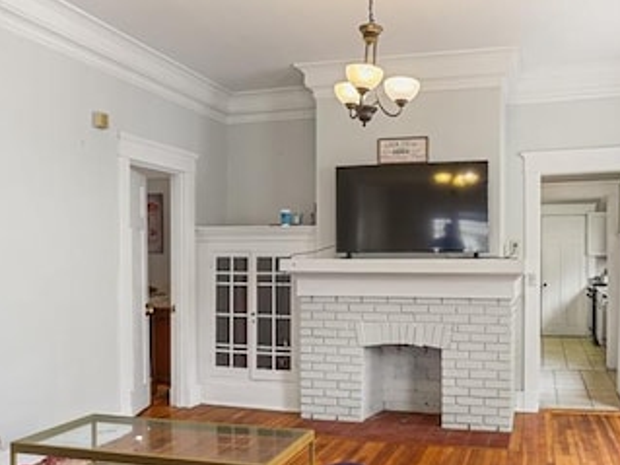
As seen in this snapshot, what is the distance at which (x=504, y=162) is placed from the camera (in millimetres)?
4837

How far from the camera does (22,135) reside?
3.81 m

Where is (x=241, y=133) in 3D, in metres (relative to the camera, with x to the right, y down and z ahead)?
(-0.62, -0.93, 6.00)

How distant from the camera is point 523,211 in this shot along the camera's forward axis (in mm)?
4979

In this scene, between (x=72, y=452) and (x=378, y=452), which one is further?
(x=378, y=452)

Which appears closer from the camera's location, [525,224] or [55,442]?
[55,442]

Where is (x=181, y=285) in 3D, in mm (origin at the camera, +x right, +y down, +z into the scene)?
(-1091, 464, 5421)

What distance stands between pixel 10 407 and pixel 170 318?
7.21 feet

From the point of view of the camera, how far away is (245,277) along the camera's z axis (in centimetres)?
544

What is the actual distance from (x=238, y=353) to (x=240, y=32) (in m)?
2.67

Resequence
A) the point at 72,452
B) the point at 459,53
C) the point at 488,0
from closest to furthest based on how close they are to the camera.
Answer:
the point at 72,452 < the point at 488,0 < the point at 459,53

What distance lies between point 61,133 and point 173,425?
201 cm

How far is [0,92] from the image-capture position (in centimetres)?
368

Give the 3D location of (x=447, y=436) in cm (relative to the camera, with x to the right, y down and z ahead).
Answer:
(100, 147, 428)

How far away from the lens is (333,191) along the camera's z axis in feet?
16.8

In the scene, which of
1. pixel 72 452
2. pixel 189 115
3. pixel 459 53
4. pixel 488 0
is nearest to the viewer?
pixel 72 452

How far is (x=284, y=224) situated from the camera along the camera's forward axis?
213 inches

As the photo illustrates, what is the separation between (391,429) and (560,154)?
2589 mm

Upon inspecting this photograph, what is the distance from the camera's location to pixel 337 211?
4.99 metres

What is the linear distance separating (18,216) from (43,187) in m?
0.27

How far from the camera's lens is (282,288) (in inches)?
210

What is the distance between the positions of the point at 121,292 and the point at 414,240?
7.25 feet
